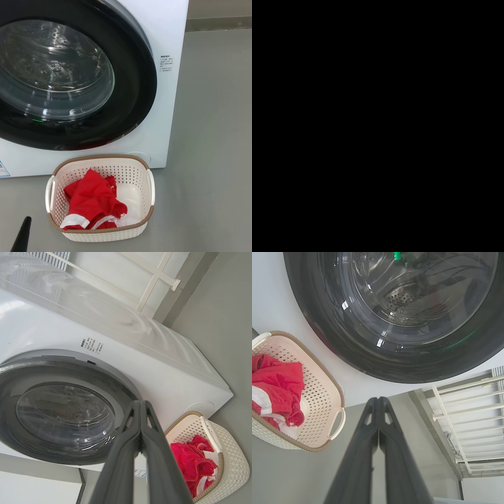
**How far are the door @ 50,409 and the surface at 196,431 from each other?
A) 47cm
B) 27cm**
A

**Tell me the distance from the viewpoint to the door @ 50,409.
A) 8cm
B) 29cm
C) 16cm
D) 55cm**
D

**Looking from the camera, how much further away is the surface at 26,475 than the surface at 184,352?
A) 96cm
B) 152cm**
A

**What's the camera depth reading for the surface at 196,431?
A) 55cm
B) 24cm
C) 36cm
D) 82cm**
A

